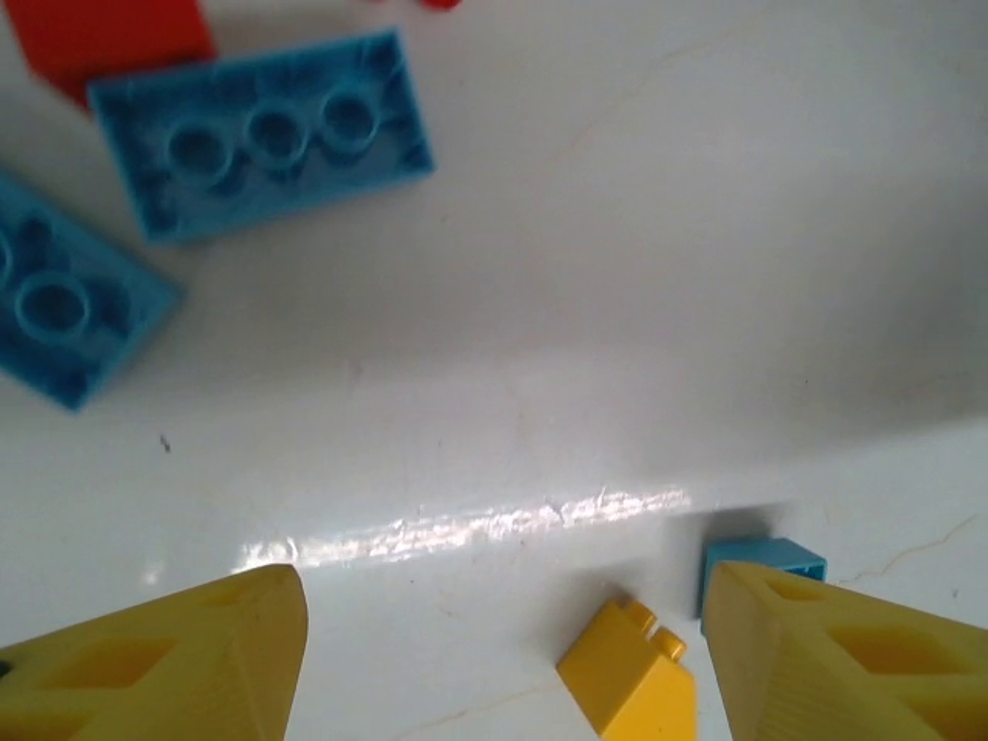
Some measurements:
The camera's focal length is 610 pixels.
**Trimming one side off the image so that the light blue lego at pixel 780,554 is cut out, which side goes, the right or left?**
right

**In a mirror-image copy of this photo, is the red lego at pixel 77,42 to the left or right of the yellow lego at pixel 622,672?**
right

**If the camera image were flipped horizontally, on which side of the yellow lego at pixel 622,672 would the light blue lego at pixel 780,554 appear, left or right?**
left

**In a camera frame with z pointing forward, is the z-offset from the red lego at pixel 77,42 to the yellow lego at pixel 622,672 negative or positive?**
positive

**If the camera focused exactly on the yellow lego at pixel 622,672, would the red lego at pixel 77,42 be blurred because it lies in front of the focus or behind the focus?**
in front of the focus

**With y measured upward from the image's bottom edge, which of the red lego at pixel 77,42 or the light blue lego at pixel 780,554 comes first when sorting by y ascending?**
the light blue lego

